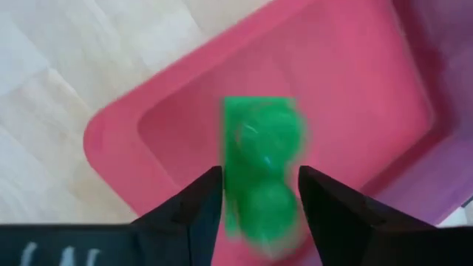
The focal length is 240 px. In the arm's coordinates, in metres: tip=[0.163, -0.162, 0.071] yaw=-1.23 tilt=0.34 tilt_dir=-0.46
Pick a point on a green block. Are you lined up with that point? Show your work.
Green block: at (259, 170)
Where the gripper would land: (260, 174)
Gap right in the image ~ -0.007 m
Gap up in the image ~ 0.008 m
Image right, in the arm's axes = (cos(yaw), sin(yaw)) = (cos(-1.23), sin(-1.23)) = (0.334, -0.942)
Image up, in the arm's axes = (-sin(yaw), cos(yaw)) = (0.942, 0.334)
Move = gap right * image right + gap up * image up = -0.007 * (0.334, -0.942) + 0.008 * (0.942, 0.334) = (0.005, 0.009) m
Target = tip + move = (0.163, -0.162) + (0.005, 0.009) = (0.168, -0.153) m
Length of the move = sqrt(0.005**2 + 0.009**2) = 0.010 m
Lined up (within 0.02 m)? 0.010 < 0.02, so yes
